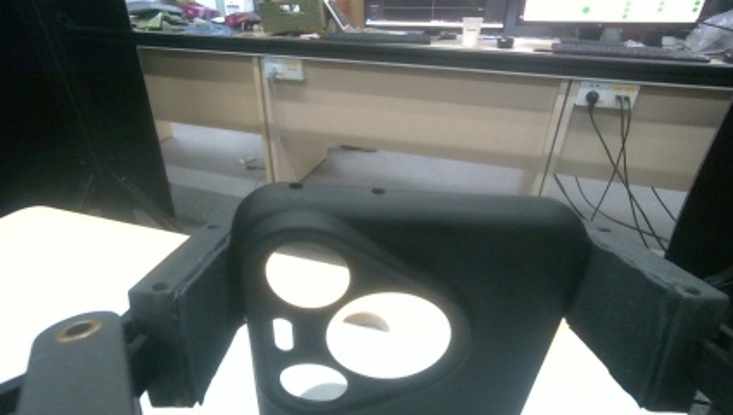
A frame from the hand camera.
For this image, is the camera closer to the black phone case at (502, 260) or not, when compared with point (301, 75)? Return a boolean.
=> true
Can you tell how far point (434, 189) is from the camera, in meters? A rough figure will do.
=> around 2.0m
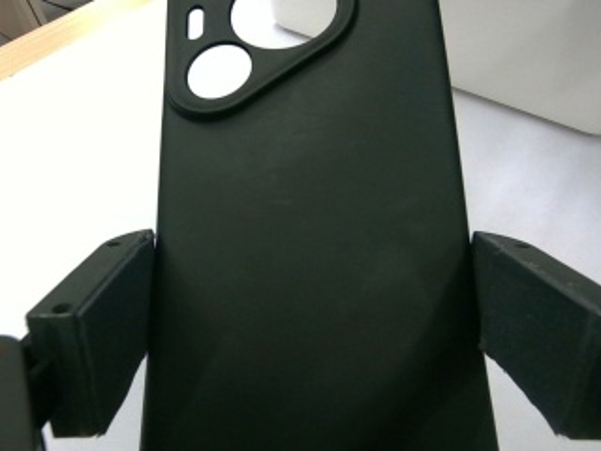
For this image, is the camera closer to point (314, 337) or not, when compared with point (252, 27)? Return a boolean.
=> true
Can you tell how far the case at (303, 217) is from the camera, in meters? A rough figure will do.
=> around 0.1m
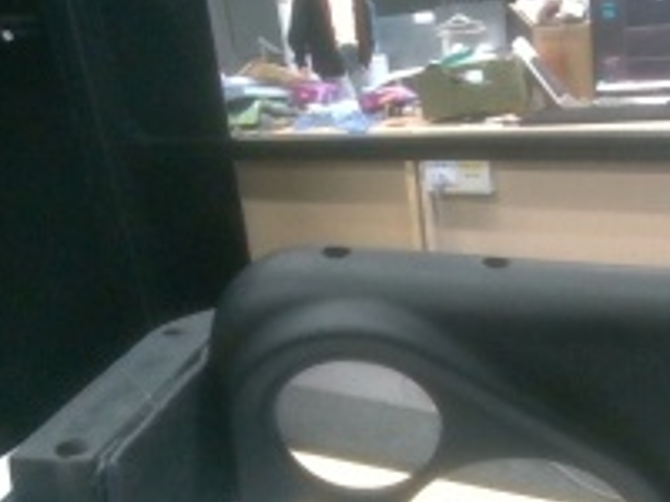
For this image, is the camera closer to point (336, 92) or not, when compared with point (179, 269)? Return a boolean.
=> false
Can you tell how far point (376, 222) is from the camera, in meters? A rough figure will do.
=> around 1.9m
